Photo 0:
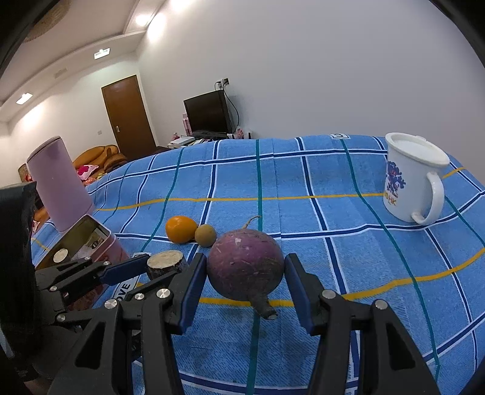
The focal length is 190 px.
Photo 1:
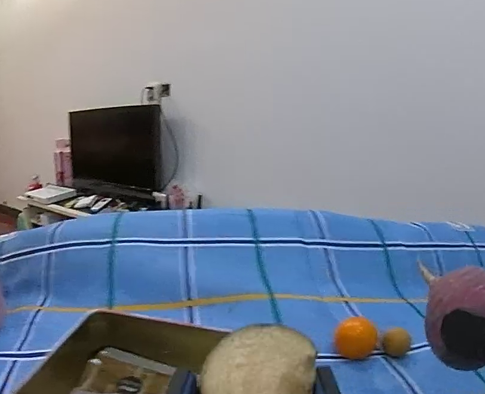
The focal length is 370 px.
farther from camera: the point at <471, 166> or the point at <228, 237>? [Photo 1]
the point at <471, 166>
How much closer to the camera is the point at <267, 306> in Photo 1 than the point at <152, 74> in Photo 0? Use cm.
215.0 cm
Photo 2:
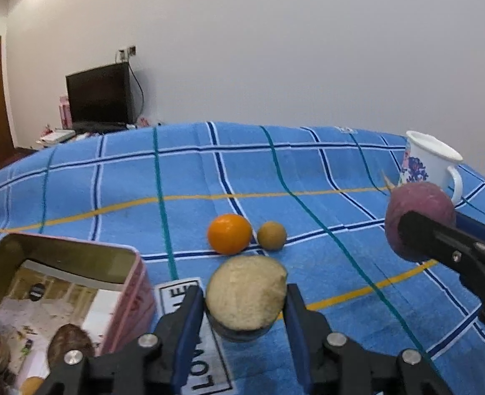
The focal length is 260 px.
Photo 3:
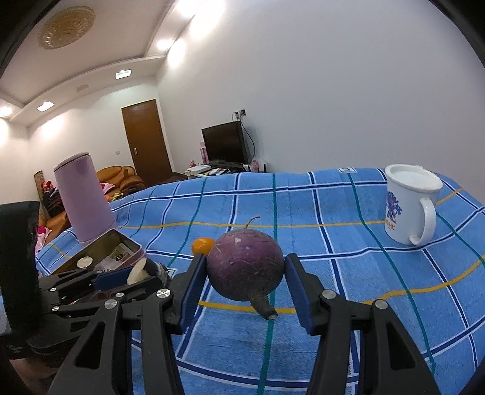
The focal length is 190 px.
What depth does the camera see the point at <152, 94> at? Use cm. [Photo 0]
285.6 cm
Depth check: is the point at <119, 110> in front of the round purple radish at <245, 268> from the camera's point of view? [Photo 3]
nope
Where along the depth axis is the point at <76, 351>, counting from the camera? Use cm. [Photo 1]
21.8 cm
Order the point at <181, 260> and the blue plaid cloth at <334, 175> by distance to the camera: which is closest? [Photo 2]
the point at <181, 260>
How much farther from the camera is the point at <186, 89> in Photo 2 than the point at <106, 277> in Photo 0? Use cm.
132.6 cm
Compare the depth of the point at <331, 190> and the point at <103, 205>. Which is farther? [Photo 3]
the point at <103, 205>
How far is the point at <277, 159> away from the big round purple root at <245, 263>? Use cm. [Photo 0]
22.8 cm
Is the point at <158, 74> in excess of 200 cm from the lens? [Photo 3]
yep
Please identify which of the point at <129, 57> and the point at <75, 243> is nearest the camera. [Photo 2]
the point at <75, 243>
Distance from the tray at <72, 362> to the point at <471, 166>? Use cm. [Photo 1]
136.9 cm
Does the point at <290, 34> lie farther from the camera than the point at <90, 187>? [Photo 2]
yep
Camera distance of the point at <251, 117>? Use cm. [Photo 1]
162.0 cm
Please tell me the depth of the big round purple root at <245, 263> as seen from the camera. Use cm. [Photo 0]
10.0 cm
